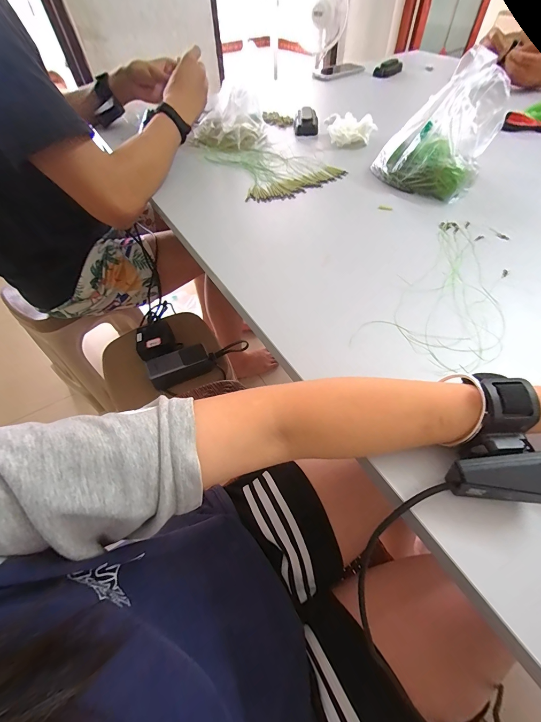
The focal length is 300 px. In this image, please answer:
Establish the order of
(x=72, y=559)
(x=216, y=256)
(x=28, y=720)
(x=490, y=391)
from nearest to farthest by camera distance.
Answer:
(x=28, y=720), (x=72, y=559), (x=490, y=391), (x=216, y=256)

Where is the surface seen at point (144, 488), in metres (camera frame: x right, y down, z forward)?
(-0.077, 0.077, 0.181)

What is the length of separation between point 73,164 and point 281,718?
769 millimetres

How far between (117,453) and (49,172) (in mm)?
564

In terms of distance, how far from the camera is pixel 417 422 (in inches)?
8.82

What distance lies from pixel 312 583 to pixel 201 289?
2.802ft

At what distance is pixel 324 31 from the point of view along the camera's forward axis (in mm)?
1740

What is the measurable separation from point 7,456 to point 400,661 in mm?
447

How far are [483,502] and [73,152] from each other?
2.169 feet

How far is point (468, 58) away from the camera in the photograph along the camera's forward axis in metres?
0.439

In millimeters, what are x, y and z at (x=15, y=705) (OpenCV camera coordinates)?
(-107, 144, 125)

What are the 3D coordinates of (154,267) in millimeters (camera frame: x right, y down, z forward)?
(-318, -257, 817)

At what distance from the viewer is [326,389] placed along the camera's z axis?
22.8cm

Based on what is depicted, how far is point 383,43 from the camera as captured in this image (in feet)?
6.027

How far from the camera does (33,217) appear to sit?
614 mm

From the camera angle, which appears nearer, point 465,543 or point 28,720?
point 28,720

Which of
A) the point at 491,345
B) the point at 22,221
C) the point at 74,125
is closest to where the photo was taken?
the point at 491,345

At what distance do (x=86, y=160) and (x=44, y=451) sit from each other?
1.642 feet

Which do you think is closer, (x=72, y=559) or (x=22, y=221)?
(x=72, y=559)

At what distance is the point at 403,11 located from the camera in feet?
5.633

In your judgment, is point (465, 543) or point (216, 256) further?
point (216, 256)

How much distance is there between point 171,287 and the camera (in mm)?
913

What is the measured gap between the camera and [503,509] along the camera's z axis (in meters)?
0.228
